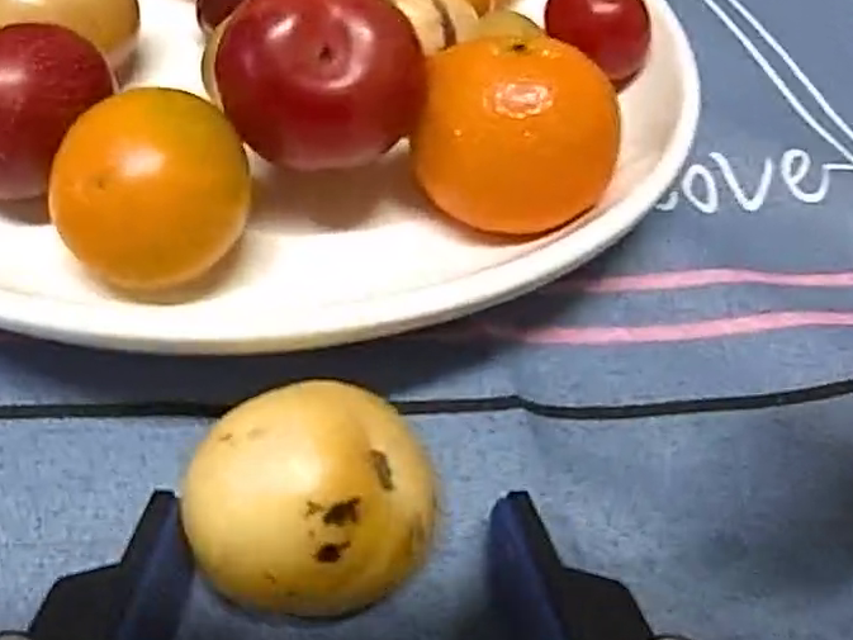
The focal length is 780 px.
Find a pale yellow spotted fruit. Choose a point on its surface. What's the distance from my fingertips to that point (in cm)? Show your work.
Where the fingertips would meet: pixel (335, 512), depth ~ 13.1 cm
Pale yellow spotted fruit: pixel (309, 501), depth ~ 10.3 cm
Ahead = object depth - fingertip depth = 10.3 - 13.1 = -2.8 cm
Right of the fingertips ~ -0.3 cm
Down from the fingertips ~ -0.9 cm
Straight-line distance = sqrt(ahead**2 + right**2 + down**2) = sqrt((-2.8)**2 + (-0.3)**2 + (-0.9)**2) = 3.0 cm
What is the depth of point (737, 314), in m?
0.17
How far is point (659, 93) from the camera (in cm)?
18.3
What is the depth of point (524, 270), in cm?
12.8
